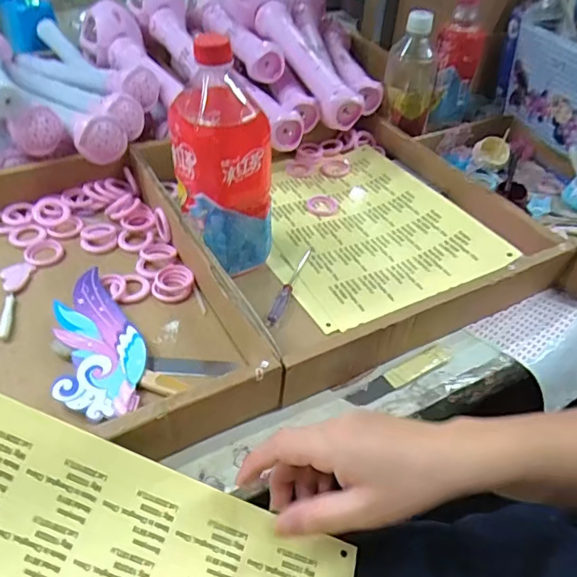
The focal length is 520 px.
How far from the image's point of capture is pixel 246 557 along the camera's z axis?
341mm

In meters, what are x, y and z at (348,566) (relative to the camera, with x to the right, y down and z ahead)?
(0.041, 0.188, 0.353)

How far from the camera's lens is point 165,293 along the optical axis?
503mm

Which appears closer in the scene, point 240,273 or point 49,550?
point 49,550

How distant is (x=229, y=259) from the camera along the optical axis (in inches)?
20.18

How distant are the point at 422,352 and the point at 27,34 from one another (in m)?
0.777

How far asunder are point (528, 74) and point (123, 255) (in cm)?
60.7

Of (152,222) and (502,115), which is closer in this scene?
(152,222)

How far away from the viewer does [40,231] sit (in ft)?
1.824

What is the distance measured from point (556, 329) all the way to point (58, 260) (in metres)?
0.507

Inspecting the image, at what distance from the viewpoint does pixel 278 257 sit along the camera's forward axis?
1.842 feet

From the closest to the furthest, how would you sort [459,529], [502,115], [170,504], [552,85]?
[170,504]
[459,529]
[552,85]
[502,115]

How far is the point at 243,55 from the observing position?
2.305ft

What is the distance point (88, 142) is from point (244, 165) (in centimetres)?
20.4

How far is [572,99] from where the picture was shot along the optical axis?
68.7cm

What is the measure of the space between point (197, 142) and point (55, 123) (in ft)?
0.726

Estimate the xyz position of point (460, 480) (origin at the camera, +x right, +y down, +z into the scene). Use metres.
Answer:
(0.102, 0.114, 0.310)

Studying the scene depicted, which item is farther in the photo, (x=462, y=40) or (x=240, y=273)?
(x=462, y=40)

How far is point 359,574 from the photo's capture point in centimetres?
35.8

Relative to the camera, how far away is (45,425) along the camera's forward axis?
0.328 m

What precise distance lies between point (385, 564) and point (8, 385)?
32.2cm

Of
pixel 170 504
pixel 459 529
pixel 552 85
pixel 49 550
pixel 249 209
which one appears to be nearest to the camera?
pixel 49 550

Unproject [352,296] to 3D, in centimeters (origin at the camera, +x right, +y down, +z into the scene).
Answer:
(6.5, 0.8, 52.4)
